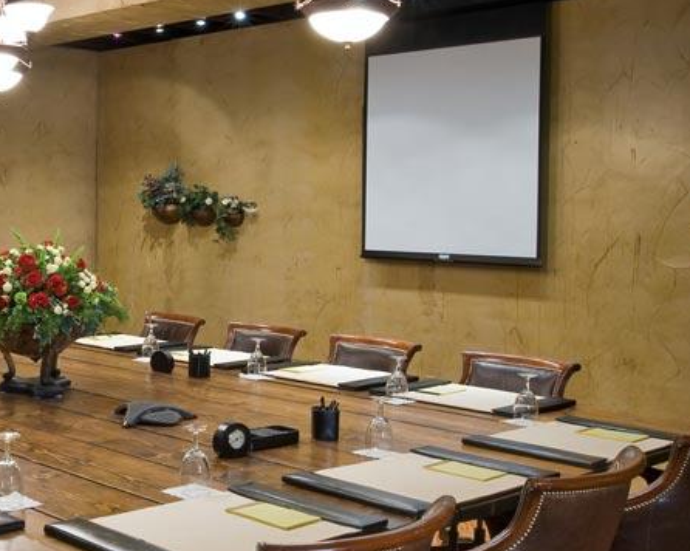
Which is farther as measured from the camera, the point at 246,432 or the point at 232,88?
the point at 232,88

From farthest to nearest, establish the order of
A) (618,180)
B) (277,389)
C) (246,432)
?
1. (618,180)
2. (277,389)
3. (246,432)

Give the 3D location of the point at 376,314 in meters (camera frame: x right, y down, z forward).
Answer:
(0.18, 0.24, 6.95)

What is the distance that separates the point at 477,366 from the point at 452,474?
177 cm

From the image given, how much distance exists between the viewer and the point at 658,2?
5.81m

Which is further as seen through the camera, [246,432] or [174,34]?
[174,34]

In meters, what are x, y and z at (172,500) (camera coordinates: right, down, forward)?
(-0.39, 0.52, 2.55)

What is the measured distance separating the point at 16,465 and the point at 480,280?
411 centimetres

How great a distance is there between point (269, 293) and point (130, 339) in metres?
2.22

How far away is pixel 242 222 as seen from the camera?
7.65 m

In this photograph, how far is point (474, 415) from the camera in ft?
12.5

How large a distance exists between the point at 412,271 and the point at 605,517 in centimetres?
428

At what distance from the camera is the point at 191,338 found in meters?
5.41

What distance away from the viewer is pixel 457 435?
344cm

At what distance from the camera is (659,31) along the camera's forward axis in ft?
19.1

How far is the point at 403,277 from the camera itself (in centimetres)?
682

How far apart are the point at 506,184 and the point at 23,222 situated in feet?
12.4

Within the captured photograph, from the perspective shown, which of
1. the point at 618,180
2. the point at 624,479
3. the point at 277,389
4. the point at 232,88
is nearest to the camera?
the point at 624,479

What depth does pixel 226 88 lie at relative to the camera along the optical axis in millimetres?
7720

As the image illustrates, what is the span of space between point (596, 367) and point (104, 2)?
11.1ft

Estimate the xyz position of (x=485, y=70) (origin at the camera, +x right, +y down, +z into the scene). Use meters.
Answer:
(0.72, -1.07, 6.35)

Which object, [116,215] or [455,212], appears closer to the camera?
[455,212]

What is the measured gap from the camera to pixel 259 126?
7541mm
